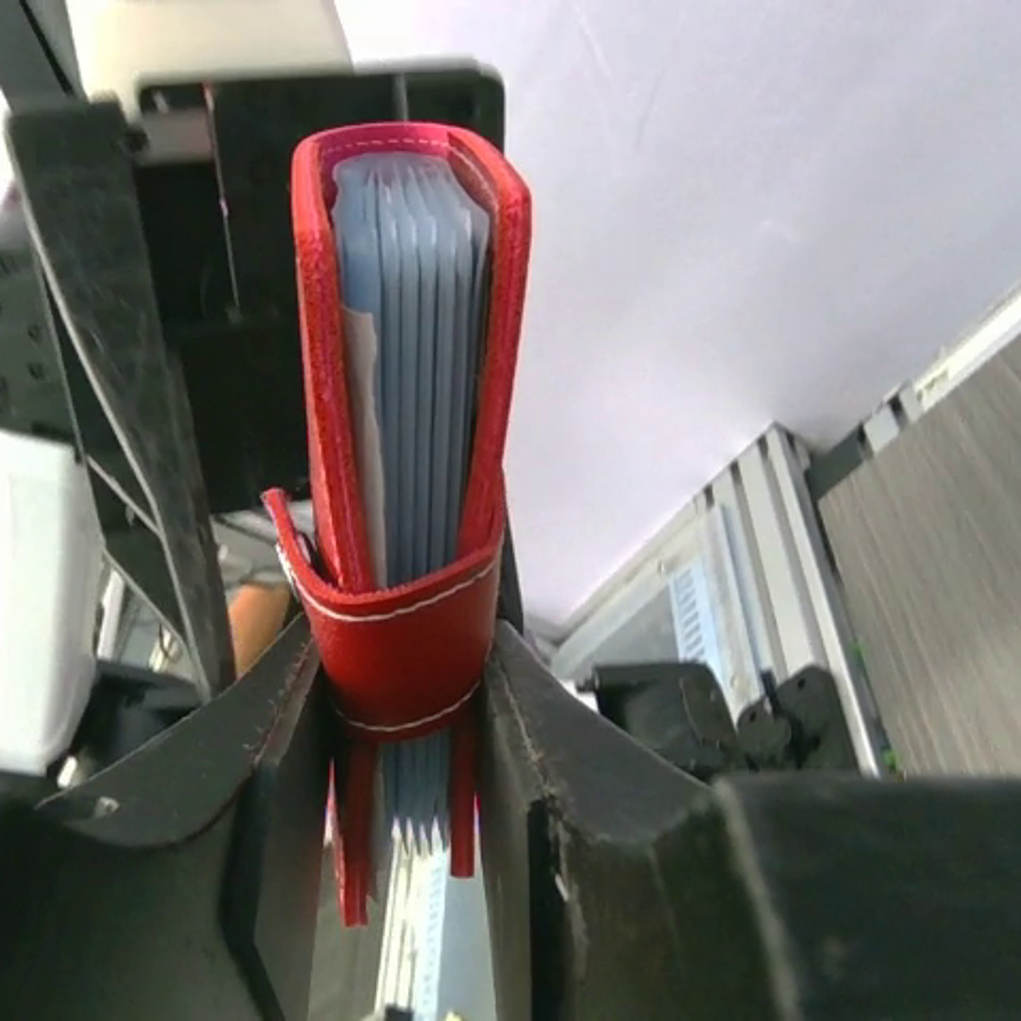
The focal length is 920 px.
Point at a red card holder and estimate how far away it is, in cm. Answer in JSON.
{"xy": [407, 632], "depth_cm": 10.7}
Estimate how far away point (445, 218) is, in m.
0.091
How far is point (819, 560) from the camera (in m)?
0.576
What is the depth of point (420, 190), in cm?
9.6
